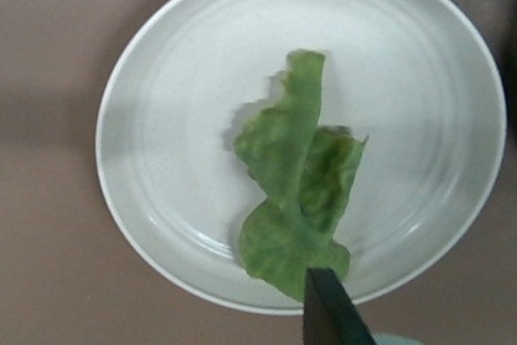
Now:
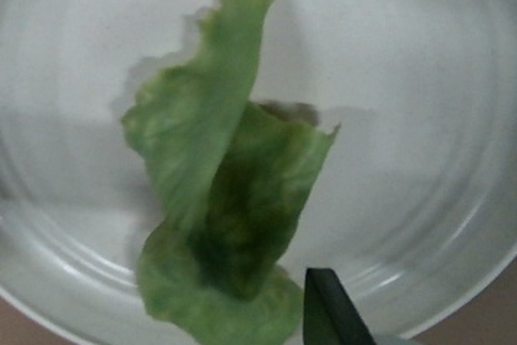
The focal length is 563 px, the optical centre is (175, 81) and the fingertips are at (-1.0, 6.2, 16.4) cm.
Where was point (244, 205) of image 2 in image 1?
[316, 186]
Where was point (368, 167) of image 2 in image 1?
[386, 160]
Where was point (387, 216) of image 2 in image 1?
[403, 189]
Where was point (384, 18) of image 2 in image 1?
[388, 71]
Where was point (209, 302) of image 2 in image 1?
[292, 256]
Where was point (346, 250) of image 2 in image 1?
[381, 211]
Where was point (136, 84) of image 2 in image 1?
[242, 120]
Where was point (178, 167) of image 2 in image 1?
[278, 166]
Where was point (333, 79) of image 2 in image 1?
[360, 108]
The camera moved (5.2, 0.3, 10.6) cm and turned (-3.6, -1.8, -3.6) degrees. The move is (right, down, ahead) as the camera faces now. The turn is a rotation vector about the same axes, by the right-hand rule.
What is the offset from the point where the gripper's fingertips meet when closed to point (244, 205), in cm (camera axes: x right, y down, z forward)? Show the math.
Match in image 1: (316, 186)
Lens distortion: small
With the camera's turn undone = (316, 186) rotated by (3.6, 1.8, 3.6) degrees = (328, 160)
Parallax in x = 328 - 244 = 84 px
Pixels from centre = 328 - 175 = 153 px
Depth = (focal length * move right - pixels from centre * move ahead) / parallax = (563 * 5.2 - 153 * 10.6) / 84 = (2927.6 - 1621.8) / 84 = 1305.8 / 84 = 15.5 cm
Right of the camera = (x - centre x) * depth / focal length = (244 - 175) * 15.5 / 563 = 1.9 cm
Down from the camera = (y - centre y) * depth / focal length = (205 - 81) * 15.5 / 563 = 3.4 cm
Offset = (right, down, depth) - fingertips = (1.9, 3.4, 15.5) - (-1.0, 6.2, 16.4) = (2.9, -2.8, -0.9) cm
Between the fingers? no
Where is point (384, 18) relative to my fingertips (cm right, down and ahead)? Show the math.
Match in image 1: (388, 71)
Lens distortion: small
With the camera's turn undone = (388, 71) rotated by (3.6, 1.8, 3.6) degrees = (410, 49)
Parallax in y = 49 - 18 = 31 px
Pixels from centre = 49 - 81 = -32 px
Depth = (focal length * move down - pixels from centre * move ahead) / parallax = (563 * 0.3 - (-32) * 10.6) / 31 = (168.9 - (-339.2)) / 31 = 508.1 / 31 = 16.4 cm
Right of the camera = (x - centre x) * depth / focal length = (384 - 175) * 16.4 / 563 = 6.1 cm
Down from the camera = (y - centre y) * depth / focal length = (18 - 81) * 16.4 / 563 = -1.8 cm
Offset = (right, down, depth) - fingertips = (6.1, -1.8, 16.4) - (-1.0, 6.2, 16.4) = (7.1, -8.0, 0.0) cm
Between the fingers? no
